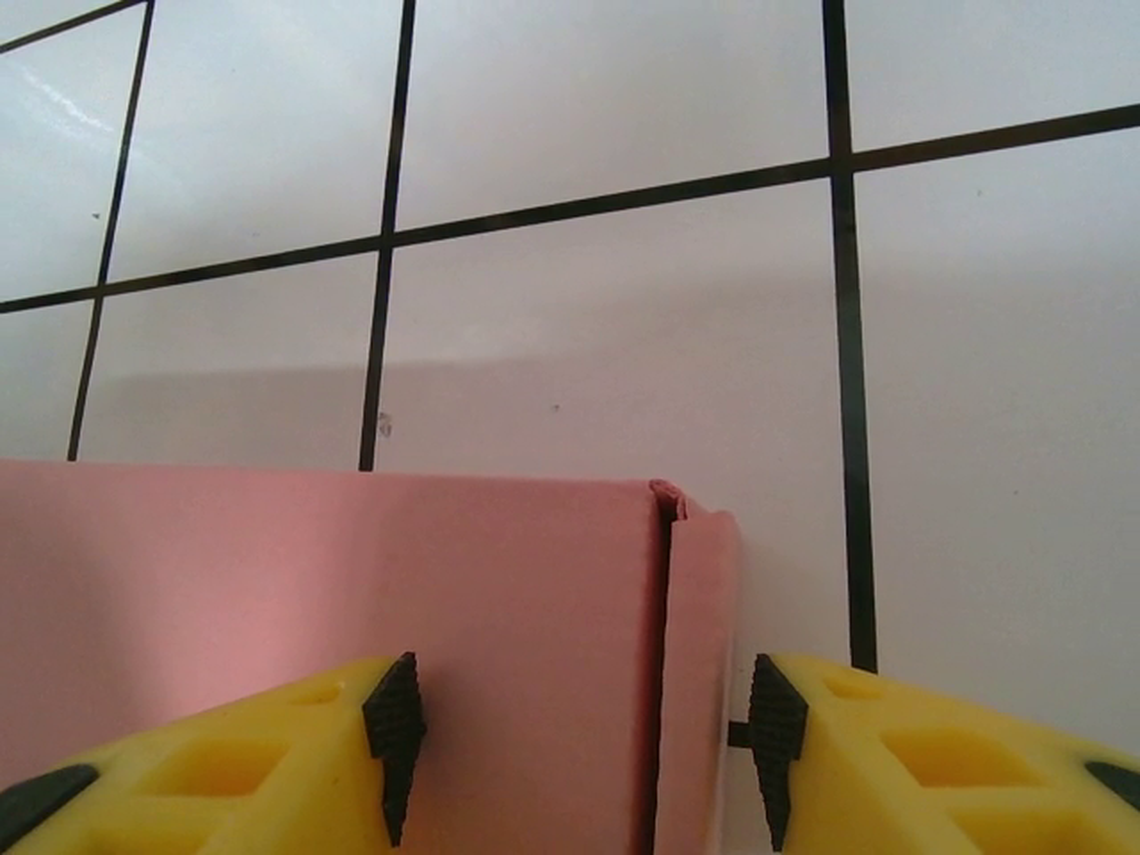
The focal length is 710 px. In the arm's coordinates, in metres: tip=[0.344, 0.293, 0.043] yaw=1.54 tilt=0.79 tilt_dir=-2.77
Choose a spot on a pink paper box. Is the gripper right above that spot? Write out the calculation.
Pink paper box: at (563, 606)
Going straight down, the gripper lands at: (585, 694)
Gap right in the image: about 0.000 m
Gap up in the image: about 0.011 m
Image right, in the arm's axes = (cos(yaw), sin(yaw)) = (cos(1.54), sin(1.54)) = (0.031, 1.000)
Image up, in the arm's axes = (-sin(yaw), cos(yaw)) = (-1.000, 0.031)
Move = gap right * image right + gap up * image up = 0.000 * (0.031, 1.000) + 0.011 * (-1.000, 0.031) = (-0.011, 0.000) m
New position = tip + move = (0.344, 0.293) + (-0.011, 0.000) = (0.333, 0.293) m
Distance to move = sqrt((-0.011)^2 + 0.000^2) = 0.011 m
Lined up (within 0.02 m)? 0.011 < 0.02, so yes
